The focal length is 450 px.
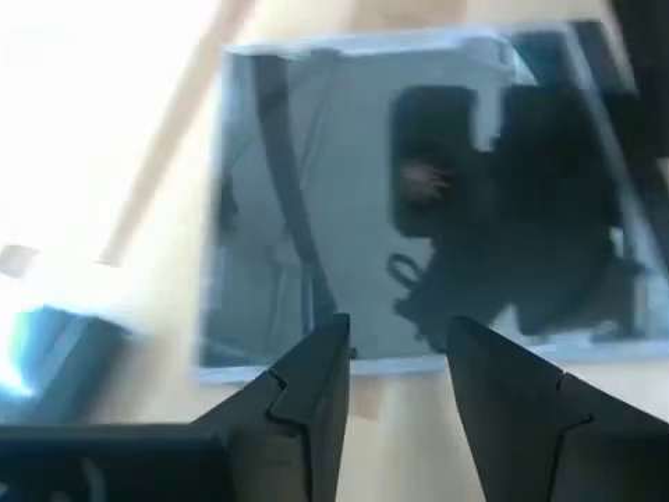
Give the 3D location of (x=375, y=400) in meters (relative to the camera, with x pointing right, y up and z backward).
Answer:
(0.011, -0.040, -0.121)

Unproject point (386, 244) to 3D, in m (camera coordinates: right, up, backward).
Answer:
(0.016, 0.002, -0.140)

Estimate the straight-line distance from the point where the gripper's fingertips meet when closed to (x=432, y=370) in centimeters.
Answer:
2.2

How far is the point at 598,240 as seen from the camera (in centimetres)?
13.4

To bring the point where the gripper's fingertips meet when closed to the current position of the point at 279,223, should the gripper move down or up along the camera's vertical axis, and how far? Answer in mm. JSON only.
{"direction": "up", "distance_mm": 28}

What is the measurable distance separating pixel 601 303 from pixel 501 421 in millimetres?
72

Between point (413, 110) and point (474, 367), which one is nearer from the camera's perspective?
point (474, 367)

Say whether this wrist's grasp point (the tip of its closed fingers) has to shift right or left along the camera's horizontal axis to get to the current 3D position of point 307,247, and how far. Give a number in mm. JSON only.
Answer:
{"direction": "left", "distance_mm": 25}

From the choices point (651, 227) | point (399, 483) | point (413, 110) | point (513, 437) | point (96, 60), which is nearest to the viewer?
point (513, 437)

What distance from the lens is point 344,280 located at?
136mm

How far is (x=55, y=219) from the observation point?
0.157 m

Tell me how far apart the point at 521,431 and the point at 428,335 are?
60 mm

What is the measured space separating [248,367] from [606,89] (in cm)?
15.5

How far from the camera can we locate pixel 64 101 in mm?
183

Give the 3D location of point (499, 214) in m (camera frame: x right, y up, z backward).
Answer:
(0.052, 0.012, -0.140)

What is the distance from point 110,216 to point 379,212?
3.55 inches

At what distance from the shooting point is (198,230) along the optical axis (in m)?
0.150

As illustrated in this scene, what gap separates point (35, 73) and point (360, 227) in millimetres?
154

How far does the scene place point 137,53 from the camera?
191 mm

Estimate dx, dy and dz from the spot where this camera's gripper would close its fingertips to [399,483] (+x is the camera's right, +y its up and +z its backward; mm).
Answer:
(0, -39, -3)

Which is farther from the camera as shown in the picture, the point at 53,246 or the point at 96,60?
the point at 96,60

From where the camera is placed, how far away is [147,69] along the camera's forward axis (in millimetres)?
187

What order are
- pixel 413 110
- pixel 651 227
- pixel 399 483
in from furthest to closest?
pixel 413 110, pixel 651 227, pixel 399 483

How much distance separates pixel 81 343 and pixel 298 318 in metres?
0.064

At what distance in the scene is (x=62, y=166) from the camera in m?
0.168

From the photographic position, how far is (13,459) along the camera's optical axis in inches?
1.46

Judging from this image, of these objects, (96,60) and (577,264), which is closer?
(577,264)
